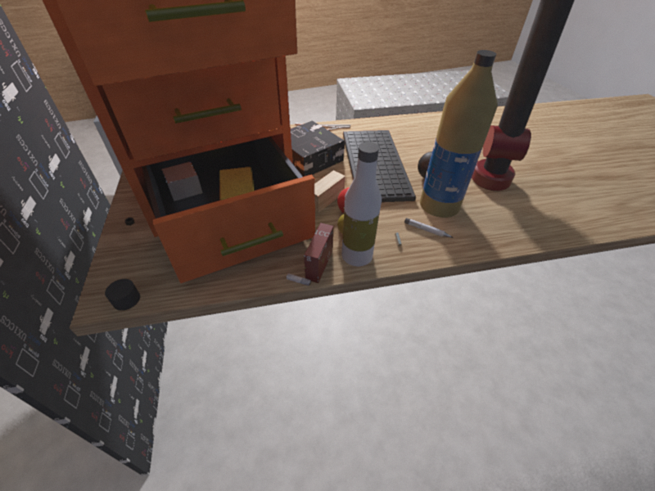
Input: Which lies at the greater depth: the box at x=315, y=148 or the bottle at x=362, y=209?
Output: box
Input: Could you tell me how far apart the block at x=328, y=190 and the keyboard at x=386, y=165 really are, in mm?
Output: 195
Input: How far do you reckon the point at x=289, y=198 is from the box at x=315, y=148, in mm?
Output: 287
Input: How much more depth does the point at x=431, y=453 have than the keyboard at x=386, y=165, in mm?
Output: 318
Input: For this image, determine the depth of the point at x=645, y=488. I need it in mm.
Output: 1122
